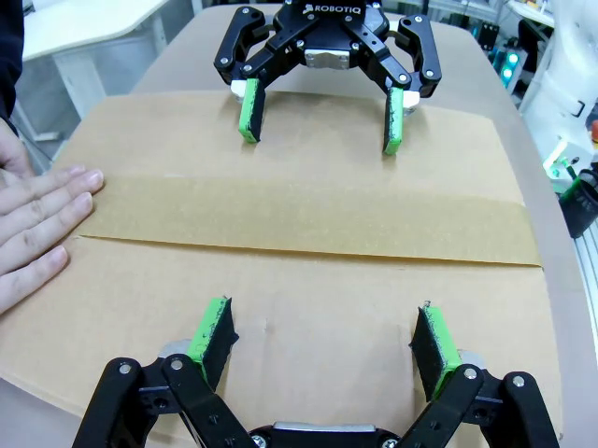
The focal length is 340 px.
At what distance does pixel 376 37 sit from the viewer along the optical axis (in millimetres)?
195

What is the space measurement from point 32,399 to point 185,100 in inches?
11.84

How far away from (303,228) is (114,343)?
0.115 meters

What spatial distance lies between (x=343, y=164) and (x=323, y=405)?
0.139 m

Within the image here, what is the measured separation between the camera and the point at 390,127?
19.5 centimetres

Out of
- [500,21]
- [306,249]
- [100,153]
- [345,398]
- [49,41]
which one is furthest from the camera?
[500,21]

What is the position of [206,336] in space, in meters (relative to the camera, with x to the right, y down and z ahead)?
(-0.032, 0.037, 0.111)

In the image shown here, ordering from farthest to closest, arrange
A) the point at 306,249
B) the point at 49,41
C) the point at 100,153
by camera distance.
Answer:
the point at 49,41 > the point at 100,153 > the point at 306,249

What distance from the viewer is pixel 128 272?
0.548ft

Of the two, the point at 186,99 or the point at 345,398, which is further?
the point at 186,99

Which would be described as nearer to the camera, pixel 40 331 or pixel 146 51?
pixel 40 331

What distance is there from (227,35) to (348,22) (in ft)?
0.276

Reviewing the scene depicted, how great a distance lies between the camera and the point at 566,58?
0.370 metres

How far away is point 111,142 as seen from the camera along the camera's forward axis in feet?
0.742

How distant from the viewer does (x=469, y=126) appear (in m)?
0.232

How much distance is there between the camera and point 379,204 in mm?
189

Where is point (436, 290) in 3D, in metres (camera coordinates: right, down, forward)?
(0.069, 0.031, 0.160)

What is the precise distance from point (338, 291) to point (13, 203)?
0.670 ft

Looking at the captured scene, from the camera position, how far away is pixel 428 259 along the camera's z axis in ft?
0.555

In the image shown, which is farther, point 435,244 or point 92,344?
point 435,244

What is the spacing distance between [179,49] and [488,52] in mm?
1483

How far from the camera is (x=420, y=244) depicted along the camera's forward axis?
0.571 feet

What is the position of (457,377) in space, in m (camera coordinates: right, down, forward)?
(0.048, 0.045, 0.088)
